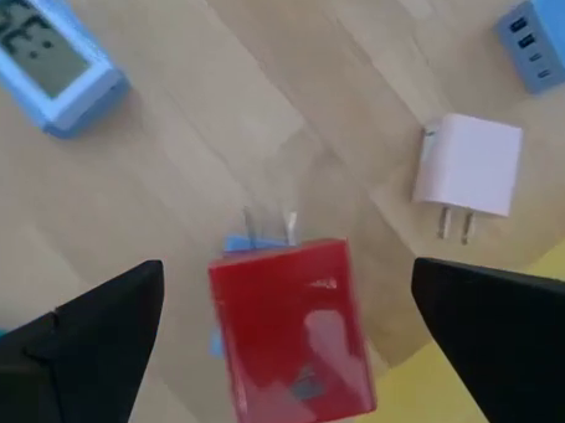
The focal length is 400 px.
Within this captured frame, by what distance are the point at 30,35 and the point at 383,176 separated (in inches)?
6.90

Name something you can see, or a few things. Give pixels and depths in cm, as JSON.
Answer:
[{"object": "red plug block", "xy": [293, 329], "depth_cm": 12.7}, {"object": "lavender charger", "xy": [472, 165], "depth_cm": 19.3}, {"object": "small white clock", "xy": [36, 52], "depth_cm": 15.9}]

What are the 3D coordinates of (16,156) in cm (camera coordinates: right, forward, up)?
(-13.4, 19.3, 2.7)

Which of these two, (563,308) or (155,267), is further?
(155,267)

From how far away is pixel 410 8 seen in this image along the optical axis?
22.0 cm

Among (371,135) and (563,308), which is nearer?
(563,308)

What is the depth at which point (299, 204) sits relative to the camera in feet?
0.688

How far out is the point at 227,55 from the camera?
0.680 feet

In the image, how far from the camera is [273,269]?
0.417 ft

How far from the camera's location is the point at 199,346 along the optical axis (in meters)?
0.202

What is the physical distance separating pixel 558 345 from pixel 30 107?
18.9 cm

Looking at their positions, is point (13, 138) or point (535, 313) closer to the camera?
point (535, 313)

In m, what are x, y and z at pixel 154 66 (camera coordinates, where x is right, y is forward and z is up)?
(-0.066, 0.203, 0.075)

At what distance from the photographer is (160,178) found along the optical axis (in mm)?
202

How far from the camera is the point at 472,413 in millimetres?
162

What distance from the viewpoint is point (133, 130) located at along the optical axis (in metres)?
0.201

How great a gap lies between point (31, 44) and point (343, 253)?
151mm

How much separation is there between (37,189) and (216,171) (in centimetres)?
9.0
